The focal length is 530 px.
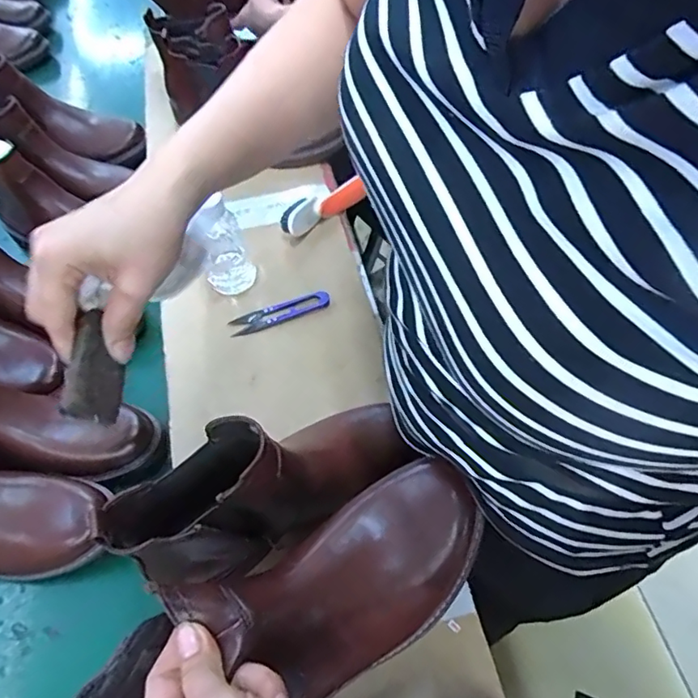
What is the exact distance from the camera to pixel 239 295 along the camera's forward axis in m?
0.660

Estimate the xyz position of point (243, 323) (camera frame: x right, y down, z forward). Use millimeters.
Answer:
(-124, -30, 635)

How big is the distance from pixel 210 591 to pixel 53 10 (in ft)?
4.197

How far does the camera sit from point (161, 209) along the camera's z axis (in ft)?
1.052

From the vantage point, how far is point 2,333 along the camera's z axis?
59.8 centimetres

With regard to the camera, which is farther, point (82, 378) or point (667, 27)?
point (82, 378)

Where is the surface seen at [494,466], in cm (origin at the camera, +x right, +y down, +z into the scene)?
(9.2, 7.4, 33.6)

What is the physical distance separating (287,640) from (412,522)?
11.6cm

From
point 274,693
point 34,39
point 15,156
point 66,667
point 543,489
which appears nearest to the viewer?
point 274,693

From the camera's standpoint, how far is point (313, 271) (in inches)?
26.82

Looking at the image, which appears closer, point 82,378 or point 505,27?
point 505,27

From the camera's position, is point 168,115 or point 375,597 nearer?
point 375,597

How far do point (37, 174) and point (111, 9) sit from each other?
0.726m

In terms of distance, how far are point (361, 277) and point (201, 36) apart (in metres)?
0.397

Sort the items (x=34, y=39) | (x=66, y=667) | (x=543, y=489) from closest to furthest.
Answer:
1. (x=543, y=489)
2. (x=66, y=667)
3. (x=34, y=39)

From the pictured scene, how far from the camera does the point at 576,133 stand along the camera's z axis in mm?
162

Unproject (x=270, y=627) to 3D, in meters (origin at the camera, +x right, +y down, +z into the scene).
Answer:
(-0.048, 0.170, 0.324)

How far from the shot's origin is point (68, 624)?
1.625 ft

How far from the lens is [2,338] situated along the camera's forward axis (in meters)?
0.598

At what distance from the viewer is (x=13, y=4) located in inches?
42.77

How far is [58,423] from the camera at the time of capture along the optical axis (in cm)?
53.5

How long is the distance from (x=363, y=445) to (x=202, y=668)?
9.39 inches

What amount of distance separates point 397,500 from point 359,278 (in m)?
0.343
